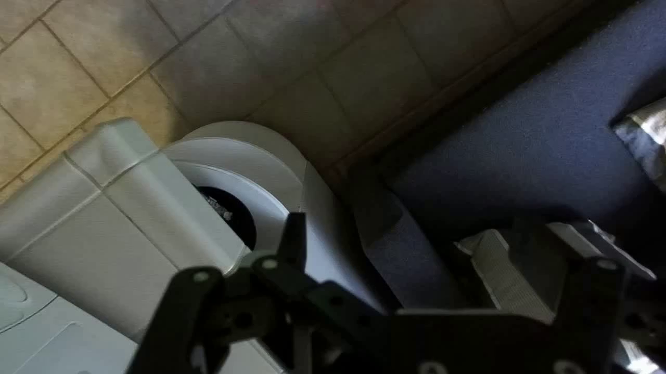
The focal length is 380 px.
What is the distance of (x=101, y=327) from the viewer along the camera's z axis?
437 millimetres

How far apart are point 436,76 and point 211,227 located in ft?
3.307

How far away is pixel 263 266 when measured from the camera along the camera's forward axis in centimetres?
11.4

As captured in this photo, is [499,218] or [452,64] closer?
[499,218]

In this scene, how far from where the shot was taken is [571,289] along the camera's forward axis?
0.099 metres

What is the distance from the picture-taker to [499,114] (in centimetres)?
87.8

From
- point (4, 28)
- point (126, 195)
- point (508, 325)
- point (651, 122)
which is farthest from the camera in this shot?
point (4, 28)

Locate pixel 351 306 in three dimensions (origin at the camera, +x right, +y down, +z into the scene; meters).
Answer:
(0.004, 0.028, 0.090)

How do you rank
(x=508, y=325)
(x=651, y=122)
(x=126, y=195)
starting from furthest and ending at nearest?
1. (x=651, y=122)
2. (x=126, y=195)
3. (x=508, y=325)

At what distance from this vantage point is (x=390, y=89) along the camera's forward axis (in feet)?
4.074

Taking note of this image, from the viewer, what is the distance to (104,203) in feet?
1.348

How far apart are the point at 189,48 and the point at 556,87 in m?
1.015

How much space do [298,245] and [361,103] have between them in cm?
116.6

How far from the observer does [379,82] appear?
1.234 m

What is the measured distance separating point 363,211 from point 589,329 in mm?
814

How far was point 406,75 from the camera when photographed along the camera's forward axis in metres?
1.230

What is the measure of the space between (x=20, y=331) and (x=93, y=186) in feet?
0.513

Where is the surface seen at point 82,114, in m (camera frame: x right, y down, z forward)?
(-0.821, -0.240, 1.241)

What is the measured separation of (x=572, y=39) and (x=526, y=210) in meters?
0.416

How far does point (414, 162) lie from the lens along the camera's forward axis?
0.920 m

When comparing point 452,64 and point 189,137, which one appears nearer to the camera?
point 189,137

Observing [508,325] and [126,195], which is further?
[126,195]

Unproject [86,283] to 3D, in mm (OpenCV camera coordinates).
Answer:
(-288, 111, 442)
